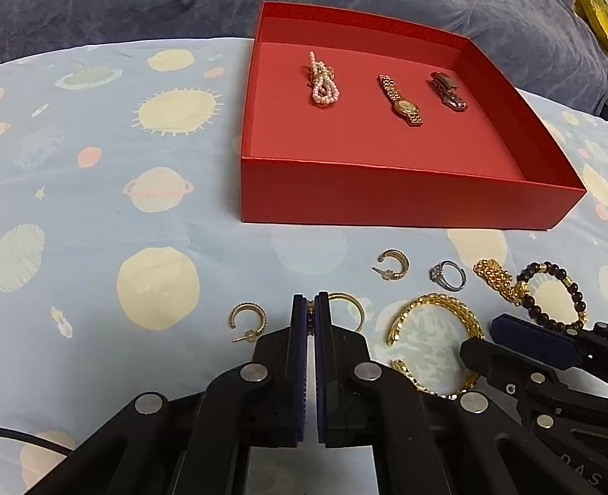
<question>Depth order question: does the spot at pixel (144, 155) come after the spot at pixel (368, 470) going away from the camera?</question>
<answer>Yes</answer>
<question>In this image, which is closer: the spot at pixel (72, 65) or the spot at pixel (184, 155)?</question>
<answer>The spot at pixel (184, 155)</answer>
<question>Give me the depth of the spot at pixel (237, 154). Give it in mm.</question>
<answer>217 millimeters</answer>
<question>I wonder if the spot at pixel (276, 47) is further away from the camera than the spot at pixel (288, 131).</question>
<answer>Yes</answer>
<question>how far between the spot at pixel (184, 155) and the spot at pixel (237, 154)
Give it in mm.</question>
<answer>36 millimeters</answer>
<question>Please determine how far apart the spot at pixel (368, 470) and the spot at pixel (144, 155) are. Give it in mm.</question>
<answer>225 millimeters</answer>
